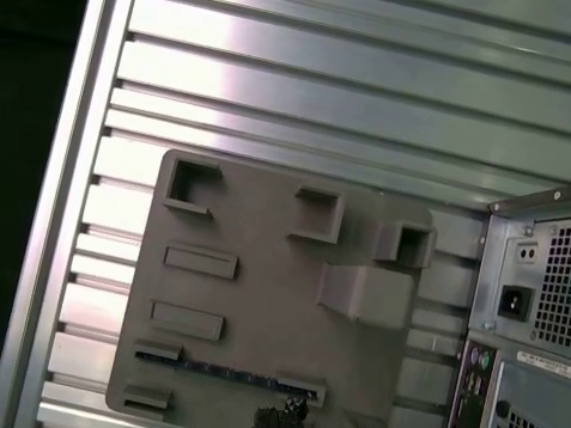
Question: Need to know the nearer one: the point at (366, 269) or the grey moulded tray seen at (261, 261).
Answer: point at (366, 269)

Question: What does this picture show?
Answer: A grey moulded tray with raised holders and a long thin strip in one pair of them lies on a ribbed metal surface, next to the back of a computer case.

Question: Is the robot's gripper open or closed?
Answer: It can't be told, because the gripper's jaws aren't clearly visible in the photo.

